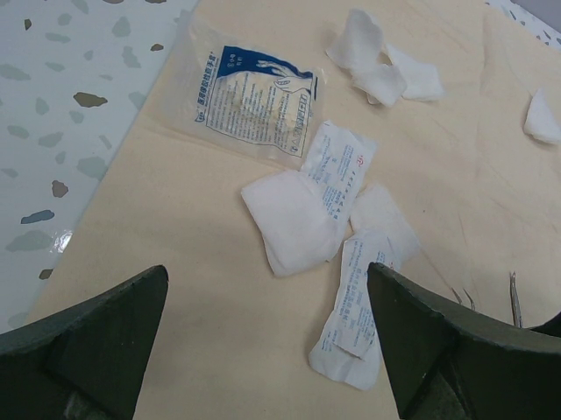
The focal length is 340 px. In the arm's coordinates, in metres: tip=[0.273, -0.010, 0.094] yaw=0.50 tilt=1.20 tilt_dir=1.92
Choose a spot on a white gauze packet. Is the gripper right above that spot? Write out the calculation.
White gauze packet: pixel (345, 354)
Where the gripper would land: (227, 289)
Error right in the picture ≈ 0.080 m
Error up in the picture ≈ -0.041 m
Picture right, in the arm's axes = (cos(yaw), sin(yaw)) = (cos(0.50), sin(0.50)) = (0.878, 0.479)
Picture up, in the arm's axes = (-sin(yaw), cos(yaw)) = (-0.479, 0.878)
Move = error right × picture right + error up × picture up = 0.080 × (0.878, 0.479) + (-0.041) × (-0.479, 0.878) = (0.090, 0.002) m
Target = tip + move = (0.273, -0.010) + (0.090, 0.002) = (0.363, -0.008) m
Length of the move = √(0.090² + 0.002²) = 0.090 m
Lined up (within 0.02 m)? 0.090 ≥ 0.02, so no
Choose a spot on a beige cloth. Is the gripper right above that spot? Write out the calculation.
Beige cloth: pixel (474, 184)
Where the gripper would land: (227, 289)
Error right in the picture ≈ 0.243 m
Error up in the picture ≈ 0.112 m
Picture right, in the arm's axes = (cos(yaw), sin(yaw)) = (cos(0.50), sin(0.50)) = (0.878, 0.479)
Picture up, in the arm's axes = (-sin(yaw), cos(yaw)) = (-0.479, 0.878)
Move = error right × picture right + error up × picture up = 0.243 × (0.878, 0.479) + 0.112 × (-0.479, 0.878) = (0.160, 0.215) m
Target = tip + move = (0.273, -0.010) + (0.160, 0.215) = (0.433, 0.205) m
Length of the move = √(0.160² + 0.215²) = 0.268 m
Lined up (within 0.02 m)? 0.268 ≥ 0.02, so no
